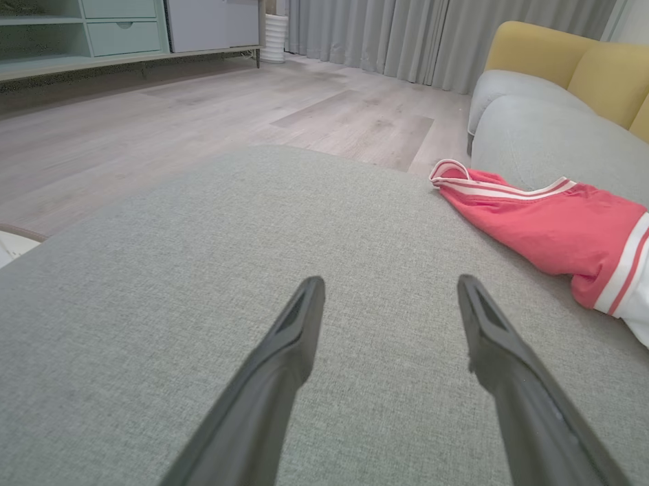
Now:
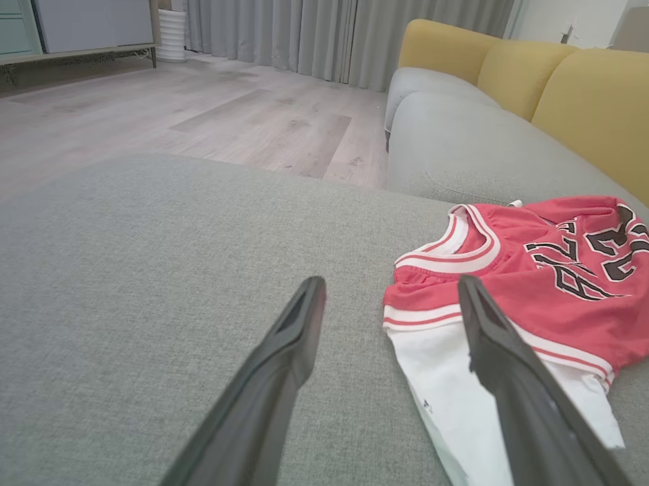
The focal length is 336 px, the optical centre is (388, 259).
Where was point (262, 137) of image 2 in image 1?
[350, 135]
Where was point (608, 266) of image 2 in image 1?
moved
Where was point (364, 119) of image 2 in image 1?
[446, 121]
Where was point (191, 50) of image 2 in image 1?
[289, 52]
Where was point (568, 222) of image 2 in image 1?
moved
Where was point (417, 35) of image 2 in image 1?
[508, 37]
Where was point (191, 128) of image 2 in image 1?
[288, 123]
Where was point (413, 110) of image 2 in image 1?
[502, 113]
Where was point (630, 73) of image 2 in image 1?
out of view
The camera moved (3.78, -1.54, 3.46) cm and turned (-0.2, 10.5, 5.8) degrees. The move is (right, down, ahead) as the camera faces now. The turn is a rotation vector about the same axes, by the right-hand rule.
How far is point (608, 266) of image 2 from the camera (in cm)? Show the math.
Match in image 1: it moved, so can't triangulate
Estimated depth ~ 30.7 cm
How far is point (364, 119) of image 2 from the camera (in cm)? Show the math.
Match in image 1: (446, 121)
Lens distortion: small
With the camera's turn undone = (446, 121) rotated by (0.2, -10.5, -5.8) degrees = (370, 119)
Shift in x = 370 - 364 = 6 px, too small to triangulate
Estimated depth ~ 227.8 cm
